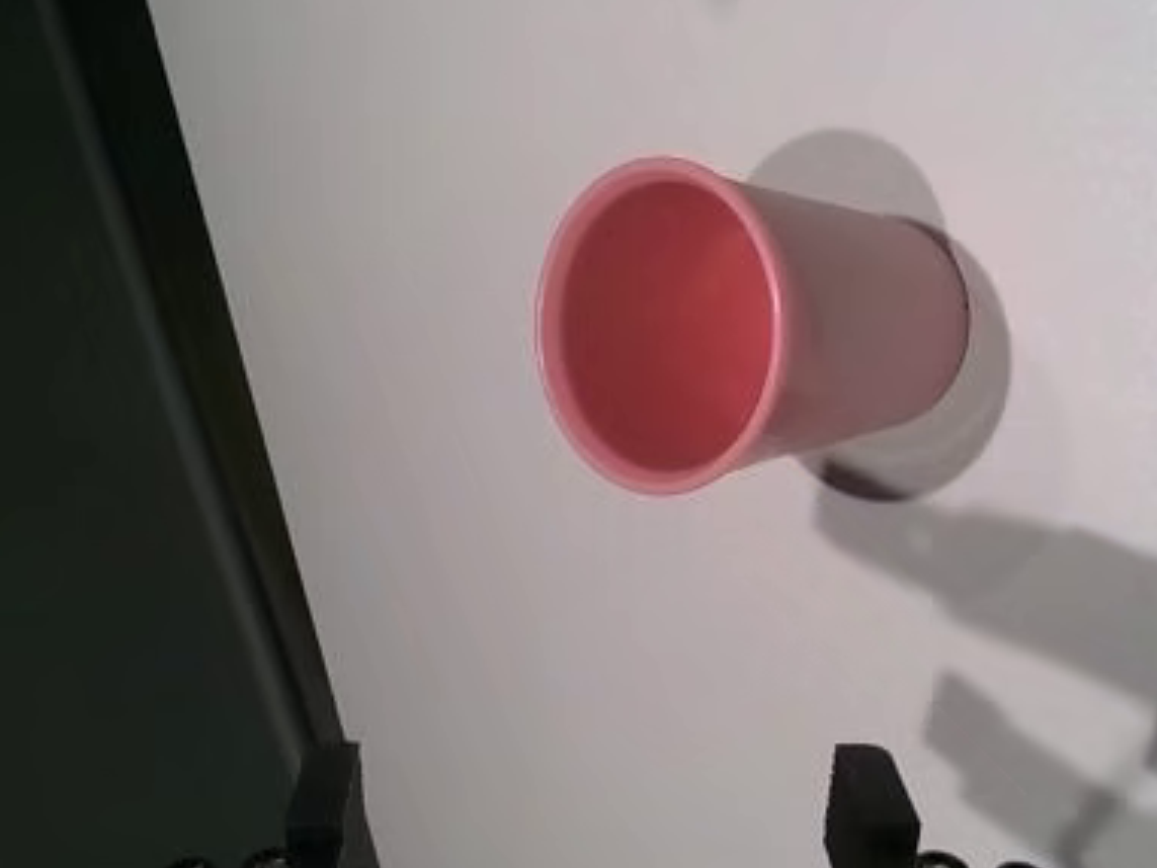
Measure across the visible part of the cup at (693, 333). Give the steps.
Real size ≈ 9.4 cm
Edges: (540, 292), (935, 400)
Size in pixels = √((935 - 540)² + (400 - 292)²) = 409 px
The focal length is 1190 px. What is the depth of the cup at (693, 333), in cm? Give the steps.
Depth = focal length × real size / size in pixels = 1190 × 9.4 / 409 = 27.3 cm
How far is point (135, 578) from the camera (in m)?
0.966
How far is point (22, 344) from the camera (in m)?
1.017
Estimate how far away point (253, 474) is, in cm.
89.6
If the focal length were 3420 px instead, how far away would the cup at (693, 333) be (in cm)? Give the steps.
Depth = focal length × real size / size in pixels = 3420 × 9.4 / 409 = 78.6 cm
